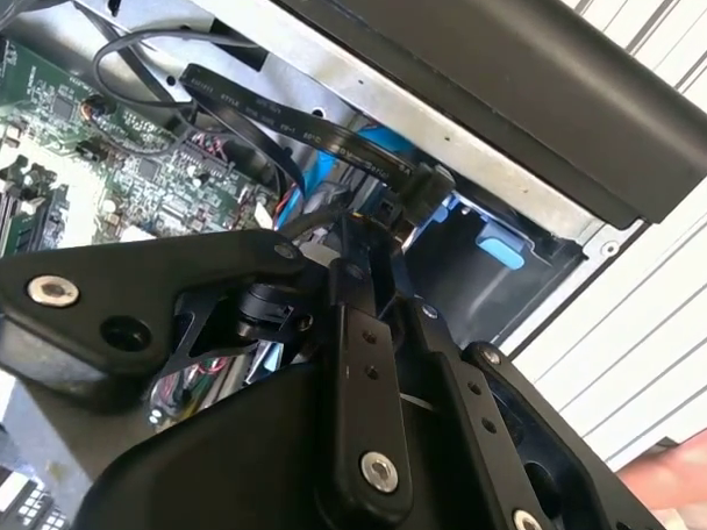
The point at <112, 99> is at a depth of 27.8 centimetres.
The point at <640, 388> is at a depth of 37.4 centimetres.
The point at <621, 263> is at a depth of 32.1 centimetres.
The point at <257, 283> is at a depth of 10.2 centimetres.
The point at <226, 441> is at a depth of 6.7 centimetres.
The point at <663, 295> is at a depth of 33.0 centimetres.
